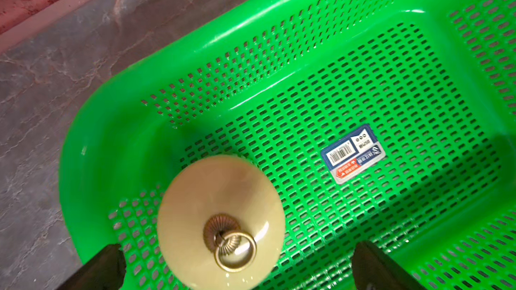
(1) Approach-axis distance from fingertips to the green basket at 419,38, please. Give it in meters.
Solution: 0.192 m
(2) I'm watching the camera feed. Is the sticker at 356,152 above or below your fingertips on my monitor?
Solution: Above
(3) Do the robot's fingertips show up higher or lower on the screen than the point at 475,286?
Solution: Higher
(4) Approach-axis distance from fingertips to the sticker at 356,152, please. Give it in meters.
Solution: 0.133 m
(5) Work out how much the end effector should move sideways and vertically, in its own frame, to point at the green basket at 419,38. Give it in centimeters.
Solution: Right by 18.7 cm, then up by 4.6 cm
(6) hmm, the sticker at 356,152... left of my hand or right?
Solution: Right
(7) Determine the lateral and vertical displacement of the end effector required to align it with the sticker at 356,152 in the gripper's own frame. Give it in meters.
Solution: Right by 0.115 m, then down by 0.045 m
